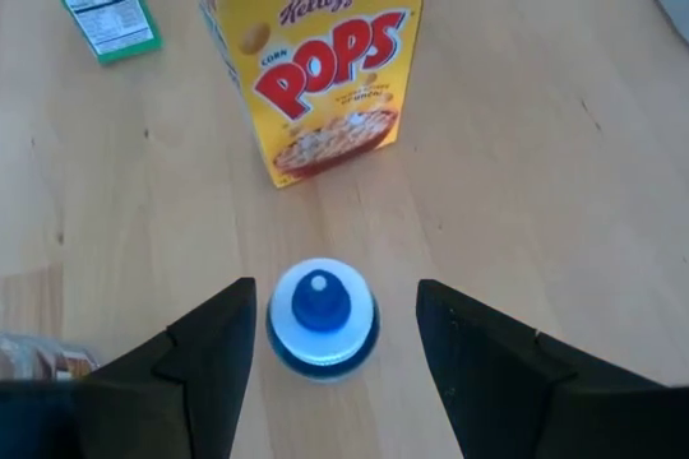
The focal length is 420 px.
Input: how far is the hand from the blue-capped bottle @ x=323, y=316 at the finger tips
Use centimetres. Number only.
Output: 0.9
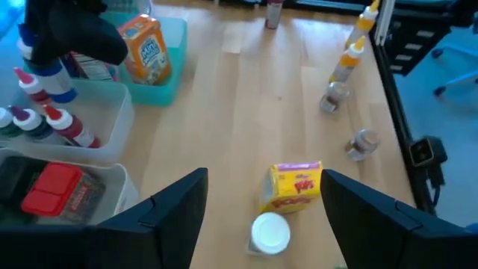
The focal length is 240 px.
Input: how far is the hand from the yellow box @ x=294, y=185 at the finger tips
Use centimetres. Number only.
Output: 18.8
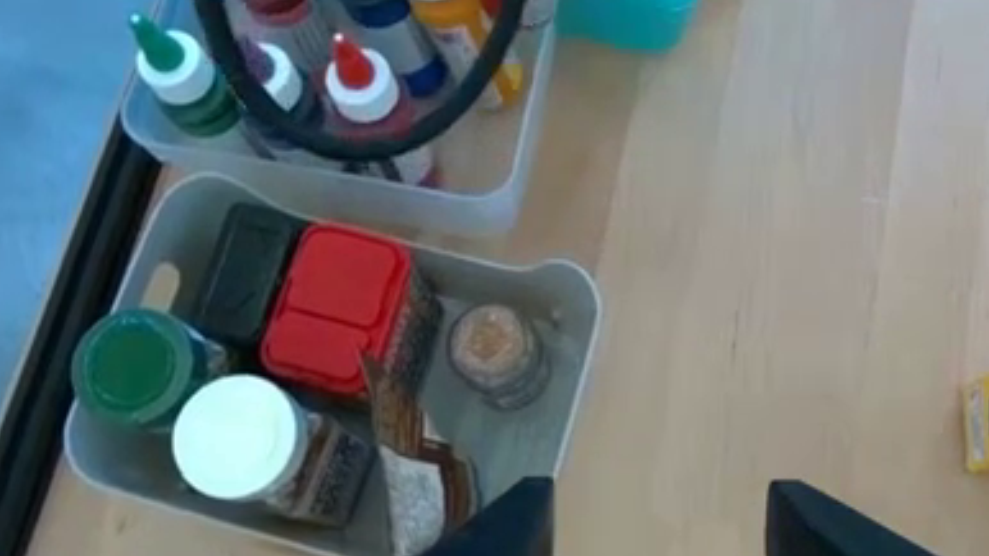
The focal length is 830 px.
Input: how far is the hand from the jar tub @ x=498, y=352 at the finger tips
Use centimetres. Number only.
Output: 24.9
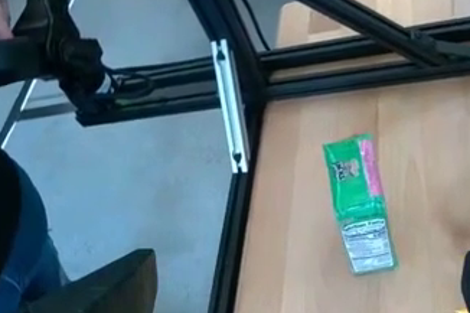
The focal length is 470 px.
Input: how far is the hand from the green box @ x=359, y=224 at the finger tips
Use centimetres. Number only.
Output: 25.9
